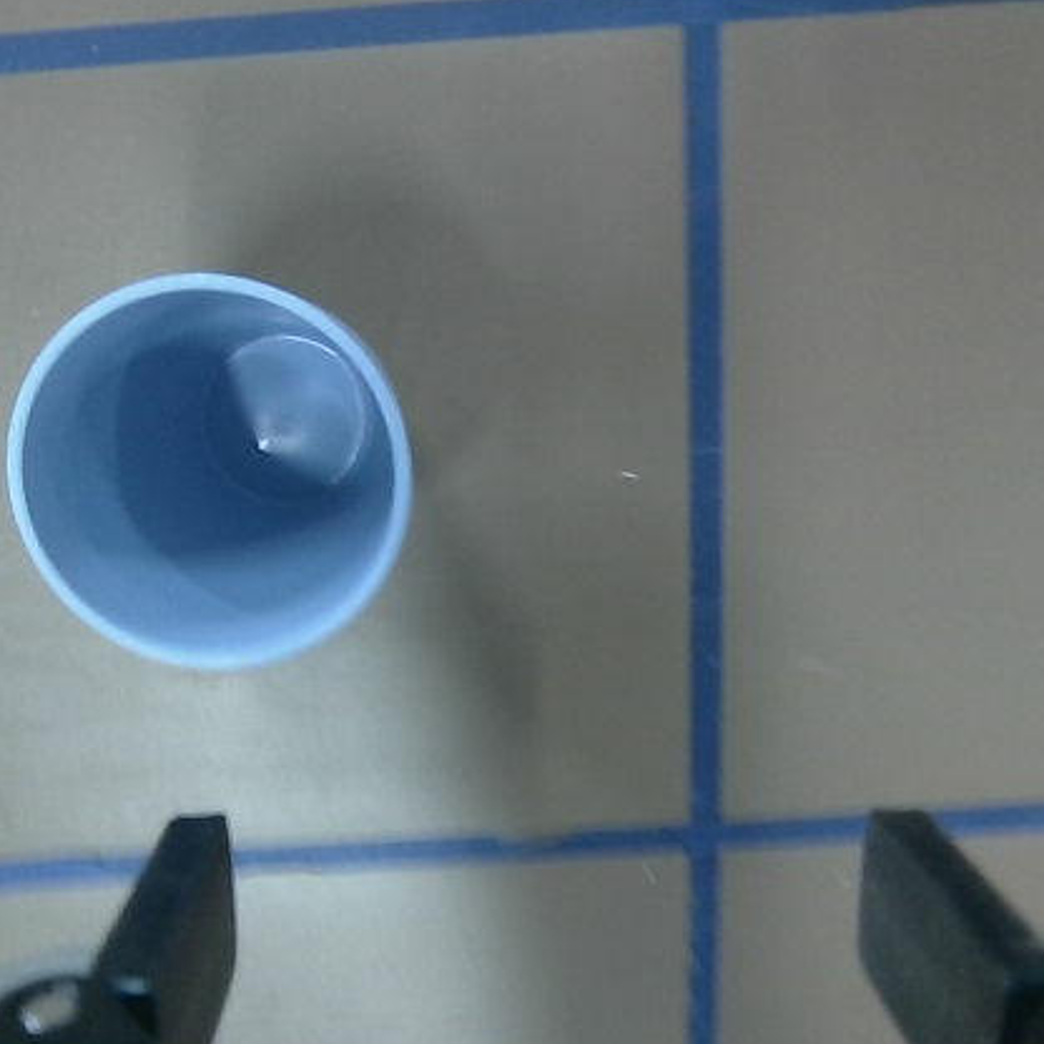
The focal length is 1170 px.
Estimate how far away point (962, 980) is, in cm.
11.7
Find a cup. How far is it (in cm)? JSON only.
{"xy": [209, 473], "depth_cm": 32.4}
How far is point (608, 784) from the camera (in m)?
0.357
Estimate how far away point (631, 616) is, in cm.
34.4
